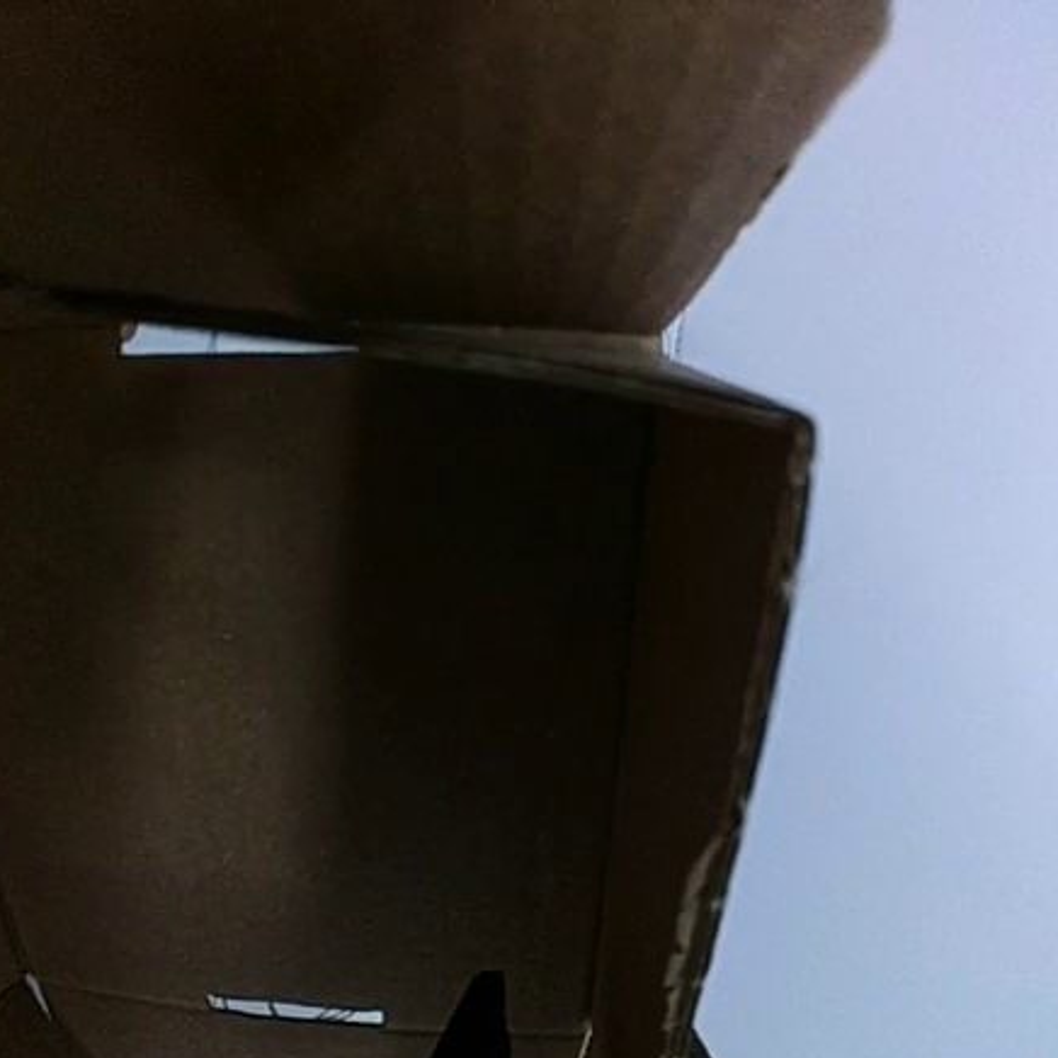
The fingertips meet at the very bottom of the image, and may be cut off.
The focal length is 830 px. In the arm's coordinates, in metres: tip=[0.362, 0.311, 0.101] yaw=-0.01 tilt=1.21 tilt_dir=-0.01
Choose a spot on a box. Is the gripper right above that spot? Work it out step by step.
Box: pixel (243, 702)
Where the gripper would land: (10, 783)
Offset right in the picture ≈ 0.021 m
Offset up in the picture ≈ 0.018 m
Picture right, in the arm's axes = (cos(yaw), sin(yaw)) = (cos(-0.01), sin(-0.01)) = (1.000, -0.010)
Picture up, in the arm's axes = (-sin(yaw), cos(yaw)) = (0.010, 1.000)
Move = offset right × picture right + offset up × picture up = 0.021 × (1.000, -0.010) + 0.018 × (0.010, 1.000) = (0.021, 0.018) m
Target = tip + move = (0.362, 0.311) + (0.021, 0.018) = (0.383, 0.329) m
Distance to move = √(0.021² + 0.018²) = 0.028 m
Lined up (within 0.02 m)? 0.028 ≥ 0.02, so no
